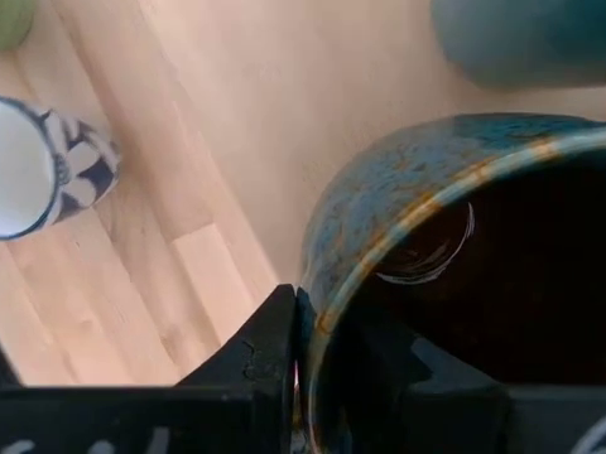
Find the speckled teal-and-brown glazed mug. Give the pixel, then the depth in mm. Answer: column 484, row 264, 173 millimetres
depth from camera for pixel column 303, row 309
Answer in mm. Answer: Maybe 90 millimetres.
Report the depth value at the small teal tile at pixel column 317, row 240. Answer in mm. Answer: The camera can't see the small teal tile from here.
